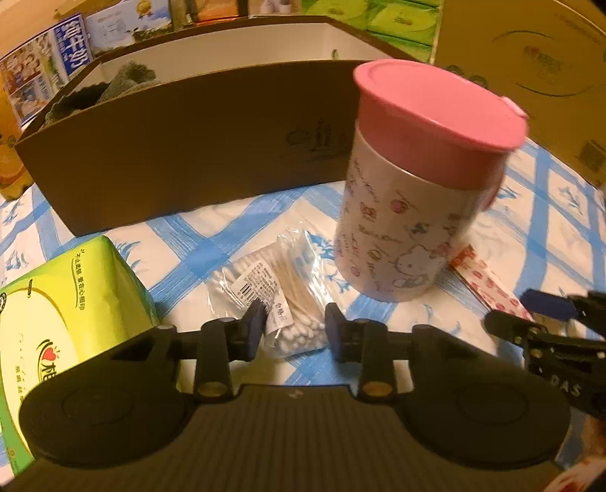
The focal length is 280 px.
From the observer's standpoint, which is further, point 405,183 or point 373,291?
point 373,291

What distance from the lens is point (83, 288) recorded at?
10.0 cm

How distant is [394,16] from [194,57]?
361mm

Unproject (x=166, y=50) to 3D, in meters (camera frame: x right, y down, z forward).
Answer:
(-0.177, -0.262, 0.297)

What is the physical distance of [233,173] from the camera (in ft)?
0.720

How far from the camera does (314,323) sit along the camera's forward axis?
0.151m

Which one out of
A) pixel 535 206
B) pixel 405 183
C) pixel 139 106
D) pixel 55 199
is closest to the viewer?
pixel 405 183

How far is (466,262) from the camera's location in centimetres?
20.4

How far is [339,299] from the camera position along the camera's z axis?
190mm

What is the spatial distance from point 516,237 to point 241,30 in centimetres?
42.3

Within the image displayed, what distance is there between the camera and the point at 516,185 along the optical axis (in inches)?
10.64

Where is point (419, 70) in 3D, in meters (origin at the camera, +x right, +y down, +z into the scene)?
(0.068, -0.092, 0.123)

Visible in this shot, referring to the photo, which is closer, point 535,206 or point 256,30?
point 535,206

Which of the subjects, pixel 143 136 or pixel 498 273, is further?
pixel 498 273

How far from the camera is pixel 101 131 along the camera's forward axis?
0.493 ft

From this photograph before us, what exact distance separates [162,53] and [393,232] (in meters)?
0.381

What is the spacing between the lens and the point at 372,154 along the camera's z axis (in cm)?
12.3

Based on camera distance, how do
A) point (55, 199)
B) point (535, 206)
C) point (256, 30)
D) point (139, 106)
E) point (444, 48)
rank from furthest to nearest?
1. point (444, 48)
2. point (256, 30)
3. point (535, 206)
4. point (55, 199)
5. point (139, 106)

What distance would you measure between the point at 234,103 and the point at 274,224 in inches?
3.97

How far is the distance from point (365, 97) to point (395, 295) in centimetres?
12.9

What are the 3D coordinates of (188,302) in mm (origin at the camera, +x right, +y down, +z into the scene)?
(-75, 44, 187)

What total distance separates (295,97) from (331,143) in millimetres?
55

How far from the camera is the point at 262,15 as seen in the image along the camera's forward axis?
1.556 feet
